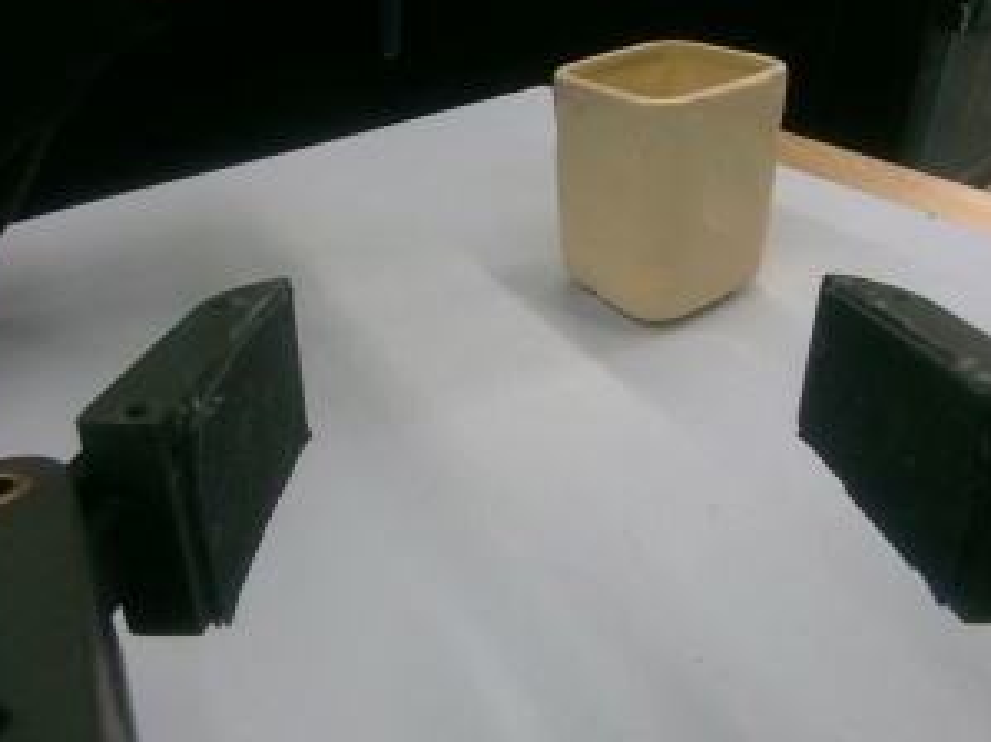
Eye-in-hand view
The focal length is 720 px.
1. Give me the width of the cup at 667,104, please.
0.098 meters
